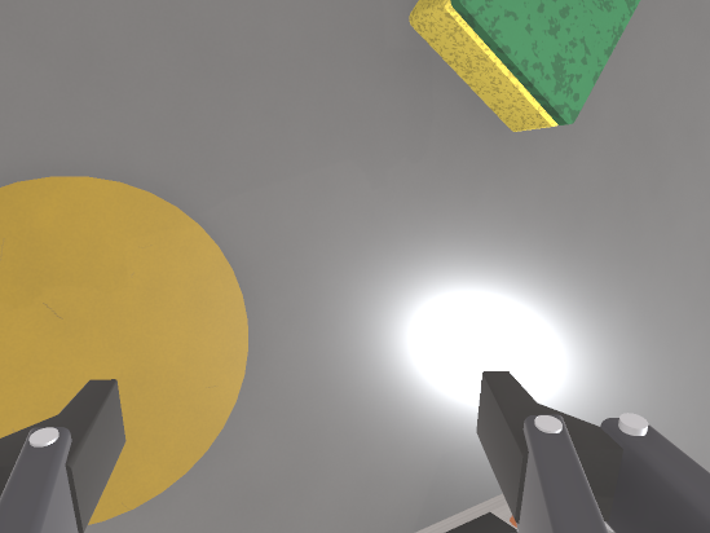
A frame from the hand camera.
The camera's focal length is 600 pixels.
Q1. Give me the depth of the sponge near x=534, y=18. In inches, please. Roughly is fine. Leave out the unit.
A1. 8

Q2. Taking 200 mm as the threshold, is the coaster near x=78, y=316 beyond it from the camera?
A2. no

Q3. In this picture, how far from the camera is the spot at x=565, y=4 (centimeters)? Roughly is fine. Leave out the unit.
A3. 20

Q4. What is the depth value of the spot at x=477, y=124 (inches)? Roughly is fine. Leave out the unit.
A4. 9

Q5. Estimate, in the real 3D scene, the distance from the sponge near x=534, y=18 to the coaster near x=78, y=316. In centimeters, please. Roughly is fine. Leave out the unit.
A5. 17

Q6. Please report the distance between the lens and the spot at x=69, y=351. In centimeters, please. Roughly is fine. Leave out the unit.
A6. 16

